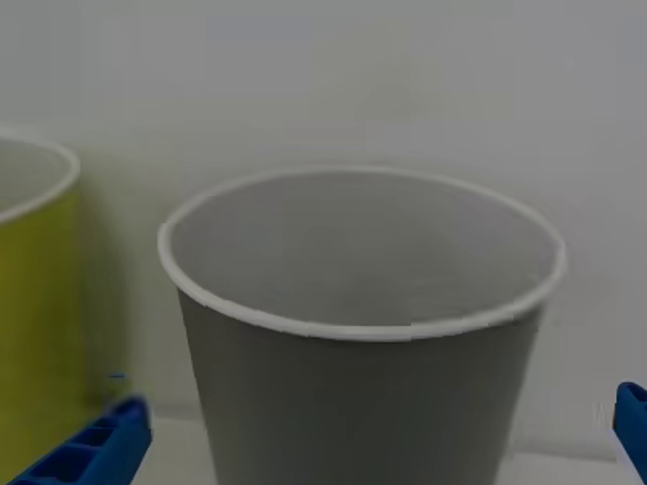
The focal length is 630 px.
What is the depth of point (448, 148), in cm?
41.5
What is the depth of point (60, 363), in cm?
40.4
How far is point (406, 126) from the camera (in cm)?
41.0
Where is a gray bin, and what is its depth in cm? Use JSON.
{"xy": [360, 463], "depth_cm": 27.8}
